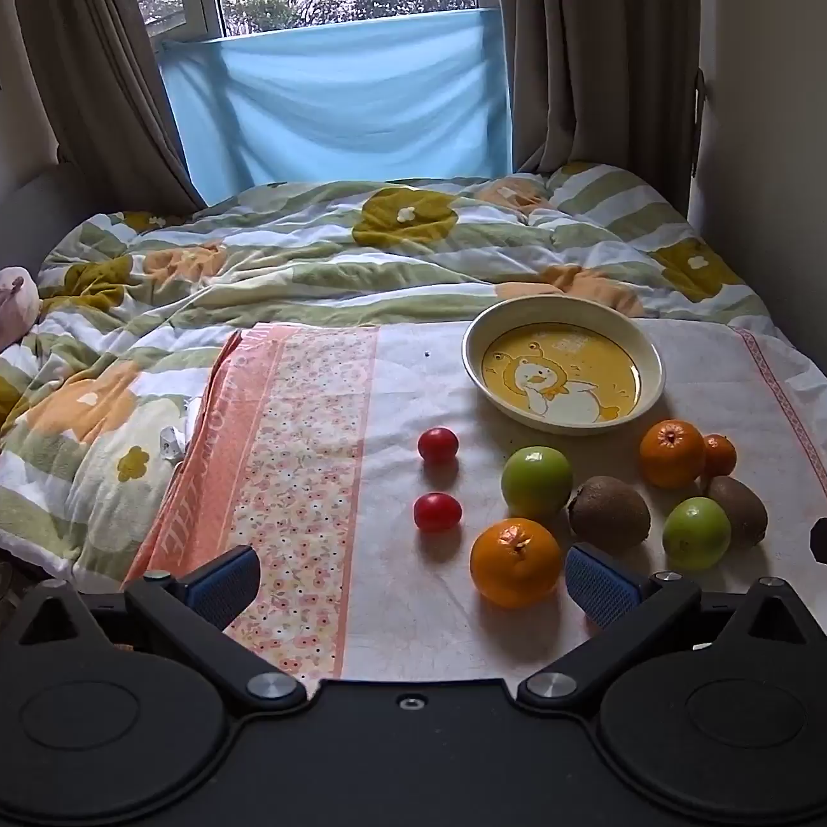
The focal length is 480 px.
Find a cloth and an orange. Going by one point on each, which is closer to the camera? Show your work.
Cloth: pixel (706, 381), depth: about 44.3 cm
Orange: pixel (515, 562), depth: about 29.0 cm
Comparison: 29.0 < 44.3
Answer: orange
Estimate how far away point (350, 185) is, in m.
1.16
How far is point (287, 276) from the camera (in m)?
0.96
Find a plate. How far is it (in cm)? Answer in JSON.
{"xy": [563, 363], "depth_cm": 46.8}
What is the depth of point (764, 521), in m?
0.30
